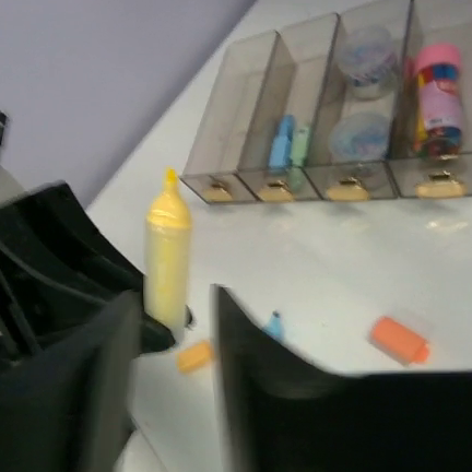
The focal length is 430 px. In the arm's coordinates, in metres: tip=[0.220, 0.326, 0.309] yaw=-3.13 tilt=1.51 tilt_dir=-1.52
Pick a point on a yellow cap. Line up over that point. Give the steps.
Yellow cap: at (169, 211)
Spot straight below the gripper: (381, 439)
Offset right in the picture: about -0.016 m
Offset up in the picture: about 0.059 m
Picture right, in the arm's axes = (cos(yaw), sin(yaw)) = (cos(-3.13), sin(-3.13)) = (-1.000, -0.012)
Picture up, in the arm's axes = (-sin(yaw), cos(yaw)) = (0.012, -1.000)
Move = offset right * picture right + offset up * picture up = -0.016 * (-1.000, -0.012) + 0.059 * (0.012, -1.000) = (0.017, -0.059) m
Goal = tip + move = (0.220, 0.326) + (0.017, -0.059) = (0.237, 0.267) m
Distance to move = sqrt(0.017^2 + (-0.059)^2) = 0.061 m
Lined up already (within 0.02 m)? 0.061 >= 0.02, so no
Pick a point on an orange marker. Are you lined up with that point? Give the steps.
Orange marker: at (398, 340)
Spot straight below the gripper: (381, 439)
Offset right in the picture: about 0.036 m
Offset up in the picture: about 0.068 m
Picture right, in the arm's axes = (cos(yaw), sin(yaw)) = (cos(-3.13), sin(-3.13)) = (-1.000, -0.012)
Picture up, in the arm's axes = (-sin(yaw), cos(yaw)) = (0.012, -1.000)
Move = offset right * picture right + offset up * picture up = 0.036 * (-1.000, -0.012) + 0.068 * (0.012, -1.000) = (-0.035, -0.068) m
Goal = tip + move = (0.220, 0.326) + (-0.035, -0.068) = (0.185, 0.258) m
Distance to move = sqrt((-0.035)^2 + (-0.068)^2) = 0.076 m
Lined up (within 0.02 m)? 0.076 >= 0.02, so no
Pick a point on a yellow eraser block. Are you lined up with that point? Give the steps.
Yellow eraser block: at (196, 356)
Spot straight below the gripper: (381, 439)
Offset right in the picture: about -0.162 m
Offset up in the picture: about 0.099 m
Picture right, in the arm's axes = (cos(yaw), sin(yaw)) = (cos(-3.13), sin(-3.13)) = (-1.000, -0.012)
Picture up, in the arm's axes = (-sin(yaw), cos(yaw)) = (0.012, -1.000)
Move = offset right * picture right + offset up * picture up = -0.162 * (-1.000, -0.012) + 0.099 * (0.012, -1.000) = (0.163, -0.097) m
Goal = tip + move = (0.220, 0.326) + (0.163, -0.097) = (0.383, 0.229) m
Distance to move = sqrt(0.163^2 + (-0.097)^2) = 0.190 m
Lined up (within 0.02 m)? 0.190 >= 0.02, so no
